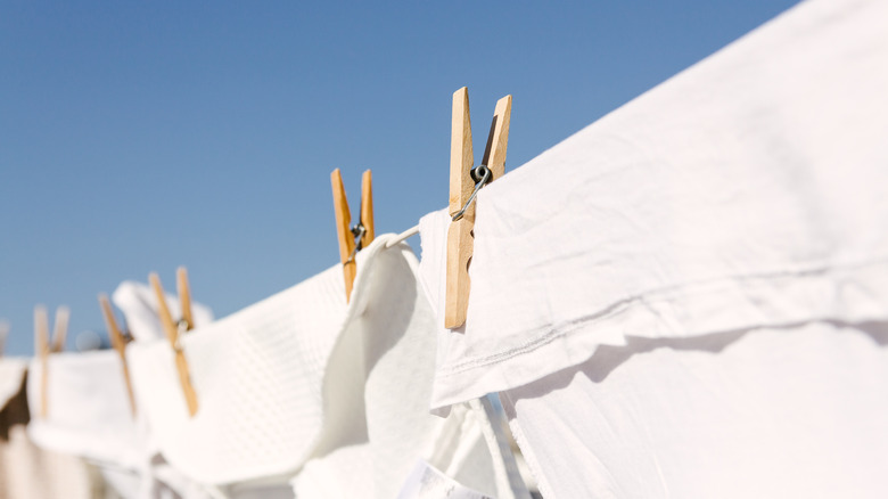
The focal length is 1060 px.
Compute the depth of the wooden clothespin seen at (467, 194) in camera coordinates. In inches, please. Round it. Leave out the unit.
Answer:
12
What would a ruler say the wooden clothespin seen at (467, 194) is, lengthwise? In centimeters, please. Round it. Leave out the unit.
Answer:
7
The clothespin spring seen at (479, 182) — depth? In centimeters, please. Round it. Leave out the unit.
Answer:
31
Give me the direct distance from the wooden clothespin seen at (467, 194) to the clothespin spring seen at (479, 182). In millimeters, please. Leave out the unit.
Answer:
5
